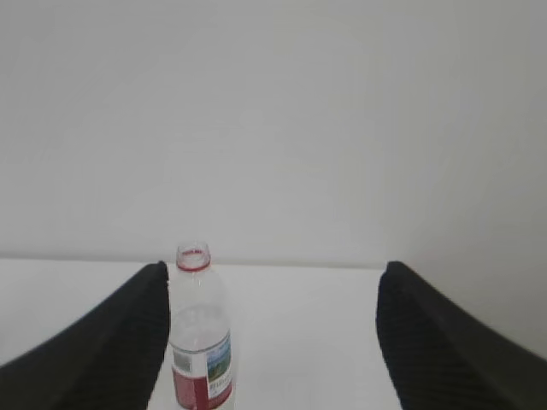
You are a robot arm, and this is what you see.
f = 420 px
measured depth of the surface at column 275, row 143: 609 mm
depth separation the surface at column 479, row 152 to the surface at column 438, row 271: 103 mm
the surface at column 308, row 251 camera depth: 701 mm
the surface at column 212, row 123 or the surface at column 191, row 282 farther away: the surface at column 212, row 123
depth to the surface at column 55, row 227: 685 mm
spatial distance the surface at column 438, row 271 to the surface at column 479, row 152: 218 mm
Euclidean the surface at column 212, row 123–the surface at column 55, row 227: 322 mm
